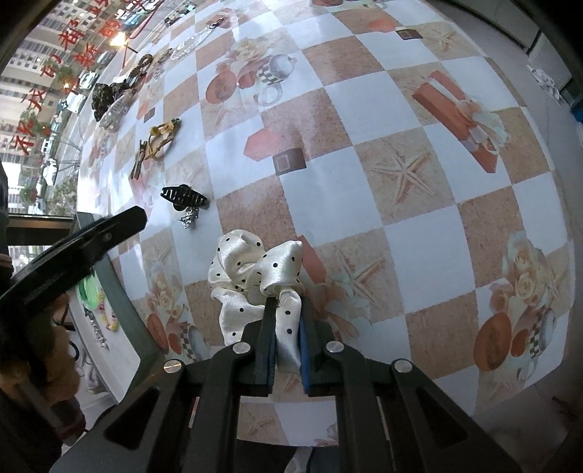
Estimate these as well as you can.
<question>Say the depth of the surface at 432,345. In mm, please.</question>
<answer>approx. 134 millimeters</answer>
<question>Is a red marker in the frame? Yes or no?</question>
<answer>no</answer>
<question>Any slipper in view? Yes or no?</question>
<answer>no</answer>
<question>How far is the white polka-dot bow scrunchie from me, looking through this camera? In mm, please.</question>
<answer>approx. 125 millimeters</answer>
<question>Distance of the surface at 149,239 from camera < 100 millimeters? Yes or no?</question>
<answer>no</answer>
